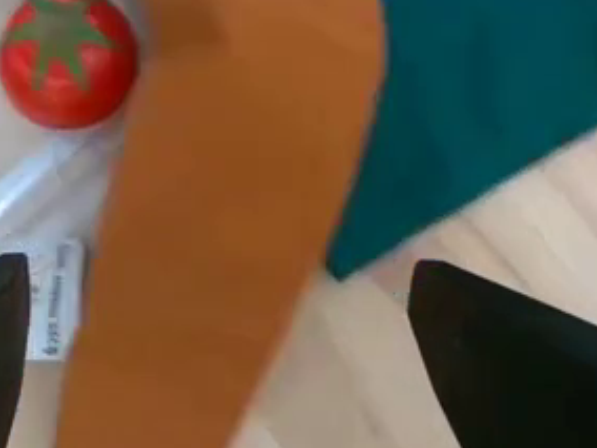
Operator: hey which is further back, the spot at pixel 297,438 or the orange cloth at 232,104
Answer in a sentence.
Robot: I think the spot at pixel 297,438.
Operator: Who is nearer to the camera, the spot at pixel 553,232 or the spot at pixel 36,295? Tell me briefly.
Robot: Looks like the spot at pixel 36,295.
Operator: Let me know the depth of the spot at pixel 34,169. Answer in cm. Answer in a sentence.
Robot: It's roughly 27.6 cm from the lens.
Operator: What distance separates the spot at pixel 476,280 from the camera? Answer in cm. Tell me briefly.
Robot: 10.4 cm or so.
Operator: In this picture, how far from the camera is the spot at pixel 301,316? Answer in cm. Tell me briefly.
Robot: Looks like 29.4 cm.
